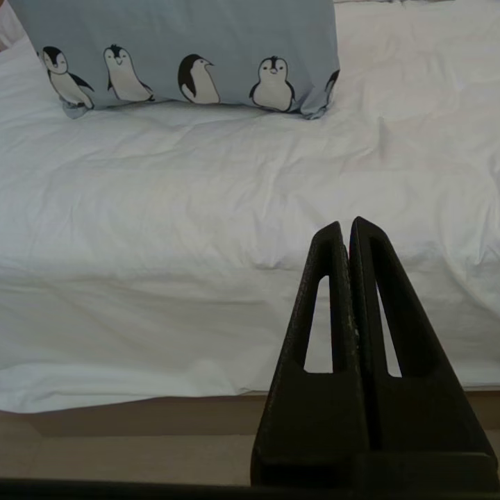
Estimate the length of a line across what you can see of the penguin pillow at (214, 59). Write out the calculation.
True size: about 46.3 cm
Opposite edges: (40, 59), (337, 59)
Size in the image = 337 - 40 = 297 px
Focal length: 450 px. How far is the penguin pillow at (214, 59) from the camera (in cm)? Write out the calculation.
Depth = focal length * true size / size in the image = 450 * 46.3 / 297 = 70.2 cm
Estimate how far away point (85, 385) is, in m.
0.671
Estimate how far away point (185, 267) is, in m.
0.543
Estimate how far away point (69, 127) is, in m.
0.729
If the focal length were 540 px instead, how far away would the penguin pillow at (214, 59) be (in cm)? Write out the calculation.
Depth = focal length * true size / size in the image = 540 * 46.3 / 297 = 84.2 cm
